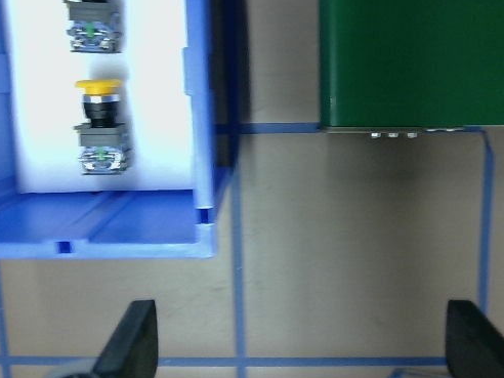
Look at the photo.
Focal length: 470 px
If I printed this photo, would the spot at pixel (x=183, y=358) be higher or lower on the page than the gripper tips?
Lower
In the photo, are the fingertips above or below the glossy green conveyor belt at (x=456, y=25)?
Below
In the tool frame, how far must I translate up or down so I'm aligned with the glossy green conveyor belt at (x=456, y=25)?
Up: 4.8 in
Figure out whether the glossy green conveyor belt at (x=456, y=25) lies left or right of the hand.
Right
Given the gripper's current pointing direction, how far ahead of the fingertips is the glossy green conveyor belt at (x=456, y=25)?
Approximately 8.8 in
